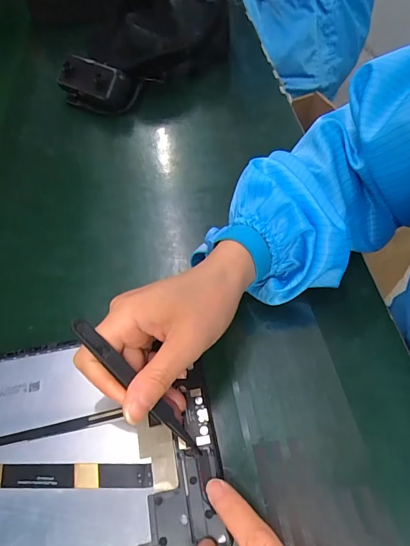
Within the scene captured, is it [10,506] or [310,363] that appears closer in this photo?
[10,506]

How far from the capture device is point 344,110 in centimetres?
35.6

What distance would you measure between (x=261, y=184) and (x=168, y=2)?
57.4 centimetres

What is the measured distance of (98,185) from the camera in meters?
0.431

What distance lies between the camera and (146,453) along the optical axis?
24.2cm

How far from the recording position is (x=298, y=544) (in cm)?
23.1

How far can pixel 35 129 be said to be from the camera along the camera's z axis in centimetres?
50.3

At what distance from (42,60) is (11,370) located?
693 millimetres

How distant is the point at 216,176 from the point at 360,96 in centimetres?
18.3

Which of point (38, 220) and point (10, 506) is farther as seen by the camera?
point (38, 220)

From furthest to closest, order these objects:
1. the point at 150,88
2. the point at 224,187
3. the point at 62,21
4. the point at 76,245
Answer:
the point at 62,21 > the point at 150,88 > the point at 224,187 > the point at 76,245

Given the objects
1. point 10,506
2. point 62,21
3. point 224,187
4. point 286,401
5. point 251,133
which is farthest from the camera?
point 62,21

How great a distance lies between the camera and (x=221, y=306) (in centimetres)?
24.3

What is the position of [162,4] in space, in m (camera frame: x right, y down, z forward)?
(-0.077, -0.487, 0.668)

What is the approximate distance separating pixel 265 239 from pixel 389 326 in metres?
0.138

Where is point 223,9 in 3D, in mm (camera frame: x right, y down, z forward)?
(32, -460, 643)

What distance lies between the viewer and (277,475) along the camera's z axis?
25.3 cm

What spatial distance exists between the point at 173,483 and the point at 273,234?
184 mm

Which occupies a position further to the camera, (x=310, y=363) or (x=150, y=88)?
(x=150, y=88)

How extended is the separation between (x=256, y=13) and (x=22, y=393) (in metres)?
0.936

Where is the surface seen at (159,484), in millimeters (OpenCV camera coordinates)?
(-29, 133, 232)

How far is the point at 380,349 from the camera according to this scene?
12.00 inches

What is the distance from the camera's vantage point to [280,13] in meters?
0.825
